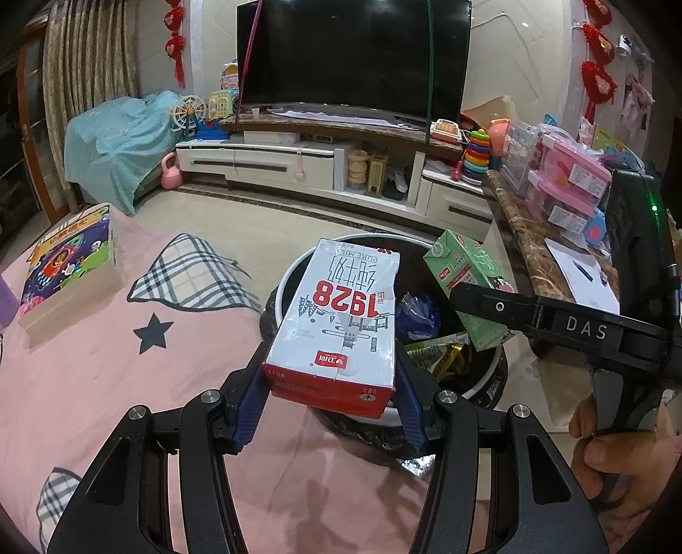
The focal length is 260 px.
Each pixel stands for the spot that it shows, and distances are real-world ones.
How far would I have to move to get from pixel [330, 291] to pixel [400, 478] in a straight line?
143 mm
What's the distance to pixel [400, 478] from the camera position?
139 mm
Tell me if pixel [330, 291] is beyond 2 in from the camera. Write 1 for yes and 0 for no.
1
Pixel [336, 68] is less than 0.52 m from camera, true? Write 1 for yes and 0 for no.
0
